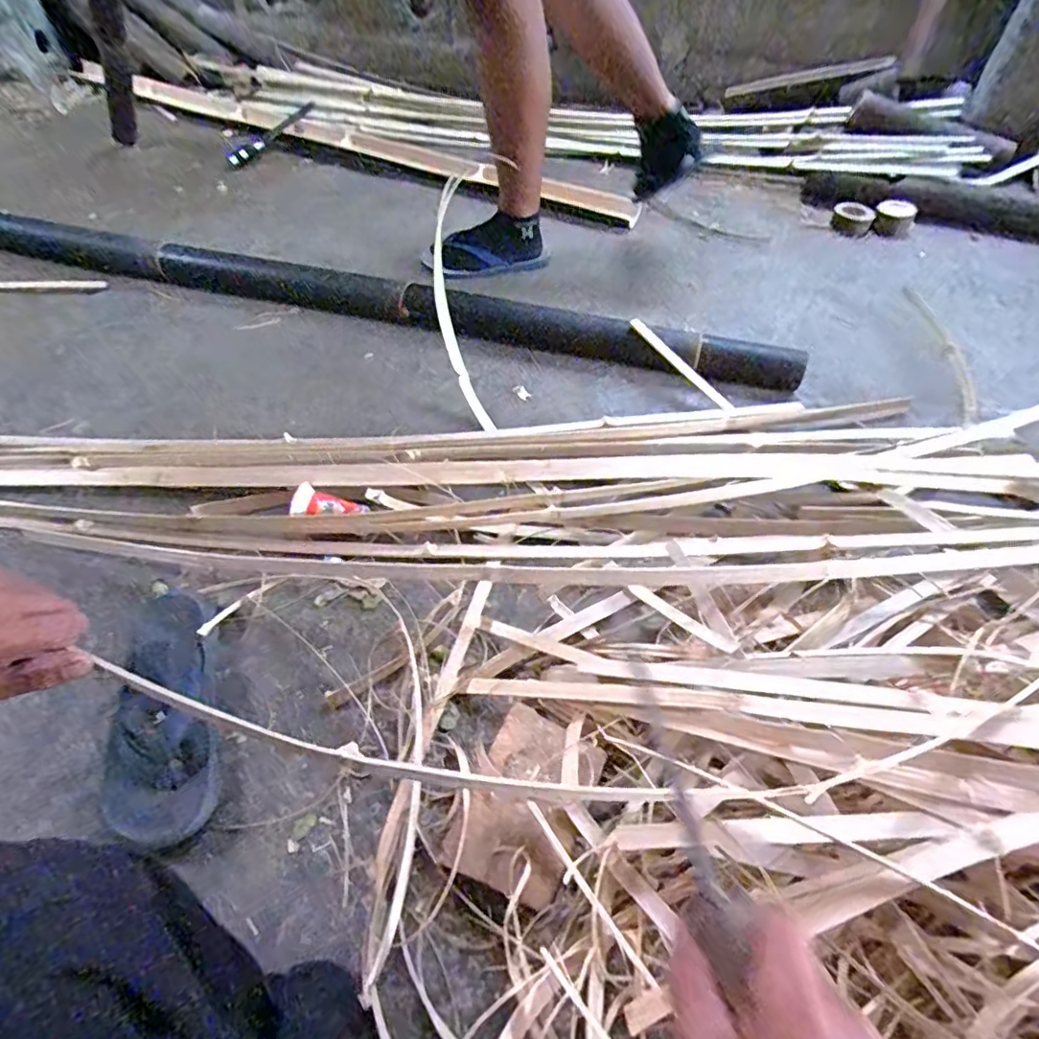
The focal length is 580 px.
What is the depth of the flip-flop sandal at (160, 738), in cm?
67.5
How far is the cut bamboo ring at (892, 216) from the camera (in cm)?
130.6
